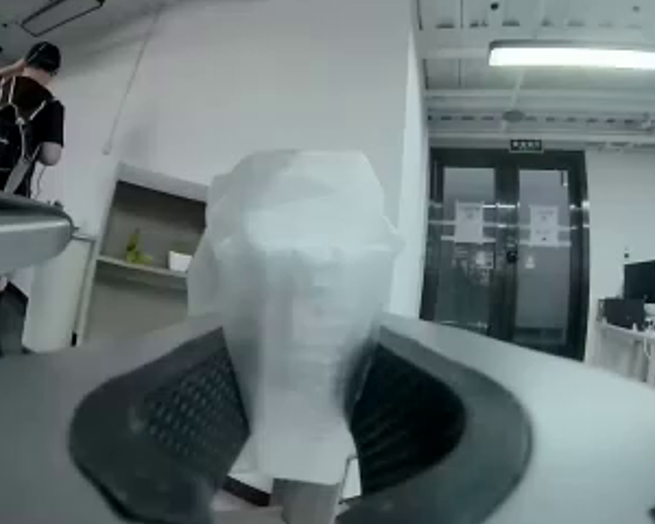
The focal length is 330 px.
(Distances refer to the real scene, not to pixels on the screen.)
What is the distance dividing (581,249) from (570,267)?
23.2 centimetres

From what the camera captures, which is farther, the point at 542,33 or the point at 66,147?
the point at 66,147

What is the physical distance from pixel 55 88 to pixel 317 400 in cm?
387.7

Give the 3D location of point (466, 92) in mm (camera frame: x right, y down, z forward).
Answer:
(1291, -1452, 2583)

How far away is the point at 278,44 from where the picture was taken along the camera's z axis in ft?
5.126

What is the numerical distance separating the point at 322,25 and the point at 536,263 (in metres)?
3.379

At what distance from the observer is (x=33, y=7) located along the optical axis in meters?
1.817

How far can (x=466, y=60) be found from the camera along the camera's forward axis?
2.218m

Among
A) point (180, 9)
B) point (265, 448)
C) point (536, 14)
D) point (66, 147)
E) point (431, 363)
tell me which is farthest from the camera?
point (66, 147)

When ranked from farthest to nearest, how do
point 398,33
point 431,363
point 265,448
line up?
point 398,33 > point 265,448 > point 431,363

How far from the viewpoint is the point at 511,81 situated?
2.394 metres

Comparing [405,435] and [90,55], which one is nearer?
[405,435]

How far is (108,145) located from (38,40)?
2.033 metres

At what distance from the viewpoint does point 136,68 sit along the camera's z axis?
195.3 cm

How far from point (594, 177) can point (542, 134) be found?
0.849 metres

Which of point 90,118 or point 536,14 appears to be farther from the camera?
point 90,118

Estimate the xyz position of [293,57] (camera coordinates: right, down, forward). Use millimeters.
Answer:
(-180, -1082, 1526)

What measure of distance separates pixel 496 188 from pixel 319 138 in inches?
117.95

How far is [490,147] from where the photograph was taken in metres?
3.591

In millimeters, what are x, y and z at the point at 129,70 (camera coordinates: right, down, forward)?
(-1542, -1373, 1976)

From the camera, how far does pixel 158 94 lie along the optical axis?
1836mm

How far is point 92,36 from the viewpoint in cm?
226.3

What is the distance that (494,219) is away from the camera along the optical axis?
3.640 metres
